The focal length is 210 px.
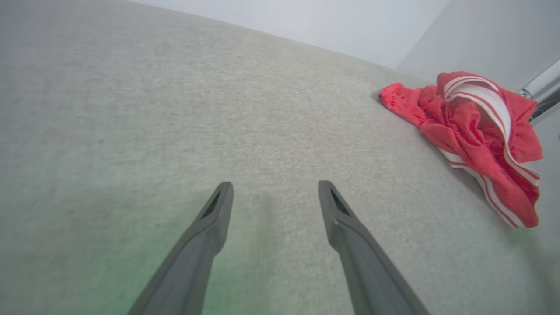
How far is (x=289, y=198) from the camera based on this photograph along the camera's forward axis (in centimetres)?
15.9

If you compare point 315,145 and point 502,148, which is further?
point 502,148

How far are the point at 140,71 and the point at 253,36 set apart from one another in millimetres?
173

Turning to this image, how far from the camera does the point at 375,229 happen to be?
174 mm

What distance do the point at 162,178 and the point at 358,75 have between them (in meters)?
0.31

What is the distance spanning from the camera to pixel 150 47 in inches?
7.91

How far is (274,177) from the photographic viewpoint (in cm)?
16.3

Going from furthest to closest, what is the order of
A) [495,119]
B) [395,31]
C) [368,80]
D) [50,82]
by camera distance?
[395,31] → [368,80] → [495,119] → [50,82]

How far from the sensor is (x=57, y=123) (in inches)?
5.15

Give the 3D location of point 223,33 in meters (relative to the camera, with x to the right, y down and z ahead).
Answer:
(-0.075, -0.170, 0.270)

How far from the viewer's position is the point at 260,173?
0.16 meters

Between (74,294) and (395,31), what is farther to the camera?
(395,31)

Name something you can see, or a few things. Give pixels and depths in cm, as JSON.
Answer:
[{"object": "garment", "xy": [473, 135], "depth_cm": 24.2}]

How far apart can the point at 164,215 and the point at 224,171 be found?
0.153ft

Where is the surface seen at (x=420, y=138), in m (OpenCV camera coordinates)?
(0.182, -0.036, 0.278)

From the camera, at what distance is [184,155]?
148 millimetres

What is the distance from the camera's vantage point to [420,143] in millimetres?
272

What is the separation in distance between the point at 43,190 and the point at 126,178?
40 millimetres
